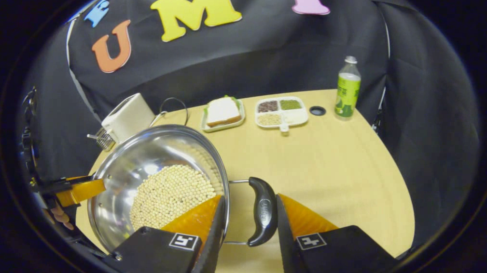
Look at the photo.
Operator: Is the sandwich wider than 6 cm in width?
Robot: yep
Operator: From the sandwich at [223, 114] to the small divided dish at [281, 113]: what is the 3D move in camera-relative left/right, up/down and forward/back? (Unit: centimeters)
Robot: 18.6 cm to the right / 0.3 cm up / 1.9 cm back
Operator: For the green bottle to end up at the sandwich, does it shift right or left?
Robot: left
